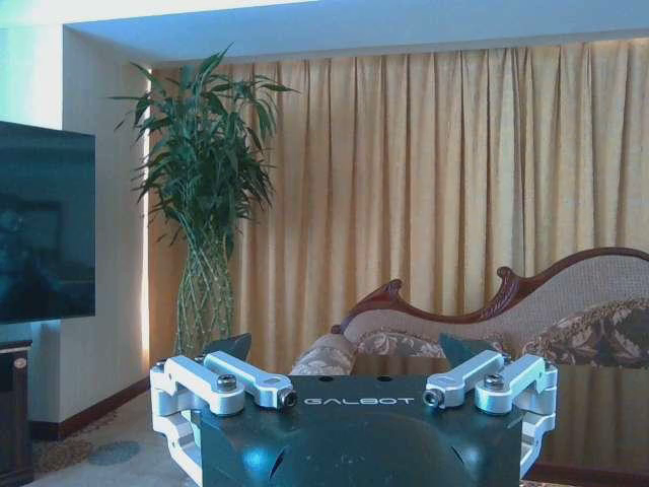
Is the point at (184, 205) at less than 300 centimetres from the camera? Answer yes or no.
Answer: Yes
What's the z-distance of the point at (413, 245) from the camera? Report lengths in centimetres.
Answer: 263.3 centimetres, roughly.
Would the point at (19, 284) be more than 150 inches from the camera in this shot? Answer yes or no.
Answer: No
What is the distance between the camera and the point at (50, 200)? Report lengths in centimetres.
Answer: I'd estimate 194.7 centimetres.
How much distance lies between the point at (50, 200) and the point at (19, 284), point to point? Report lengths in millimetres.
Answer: Close to 424 millimetres.
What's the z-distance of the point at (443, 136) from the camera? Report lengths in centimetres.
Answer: Around 261.1 centimetres.
